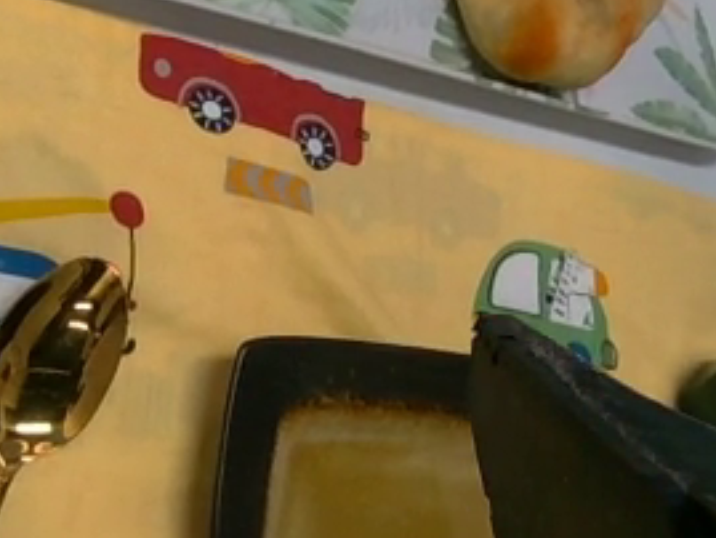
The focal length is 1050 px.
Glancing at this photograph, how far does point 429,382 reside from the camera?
0.400 m

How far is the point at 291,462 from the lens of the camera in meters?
0.372

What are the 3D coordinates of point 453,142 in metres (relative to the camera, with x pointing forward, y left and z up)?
(0.460, -0.040, 0.055)

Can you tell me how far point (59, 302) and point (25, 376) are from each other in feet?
0.080

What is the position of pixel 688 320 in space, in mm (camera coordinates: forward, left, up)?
(540, -160, -25)

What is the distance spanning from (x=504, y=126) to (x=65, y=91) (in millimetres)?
212

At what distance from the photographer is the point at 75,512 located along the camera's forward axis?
33.0cm

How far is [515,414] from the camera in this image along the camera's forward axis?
0.133m

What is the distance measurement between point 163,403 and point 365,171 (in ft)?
0.431

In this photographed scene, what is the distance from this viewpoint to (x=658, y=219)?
540 millimetres

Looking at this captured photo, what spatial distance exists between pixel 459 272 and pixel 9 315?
0.665 feet

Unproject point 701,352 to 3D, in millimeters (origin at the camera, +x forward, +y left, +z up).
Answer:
(541, -166, -40)

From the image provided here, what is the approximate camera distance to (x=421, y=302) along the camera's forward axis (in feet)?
1.427

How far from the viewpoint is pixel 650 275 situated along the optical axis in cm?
52.8

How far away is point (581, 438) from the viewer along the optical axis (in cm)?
10.8

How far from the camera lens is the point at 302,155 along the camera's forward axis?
408 mm

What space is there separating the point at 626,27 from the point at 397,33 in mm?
105

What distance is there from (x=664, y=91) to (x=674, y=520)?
49.6cm
